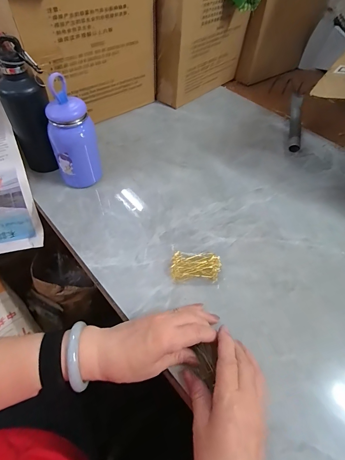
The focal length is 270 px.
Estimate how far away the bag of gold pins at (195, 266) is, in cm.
39.7
